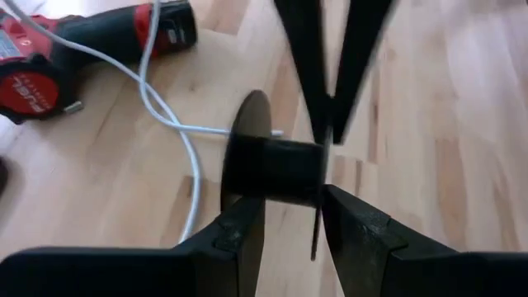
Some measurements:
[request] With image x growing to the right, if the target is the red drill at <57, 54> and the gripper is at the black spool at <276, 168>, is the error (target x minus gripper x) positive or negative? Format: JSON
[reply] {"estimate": "negative"}
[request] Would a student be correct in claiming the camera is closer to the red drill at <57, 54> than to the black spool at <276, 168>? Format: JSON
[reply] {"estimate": "no"}
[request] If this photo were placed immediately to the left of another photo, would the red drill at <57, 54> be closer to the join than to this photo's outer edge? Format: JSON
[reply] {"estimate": "no"}
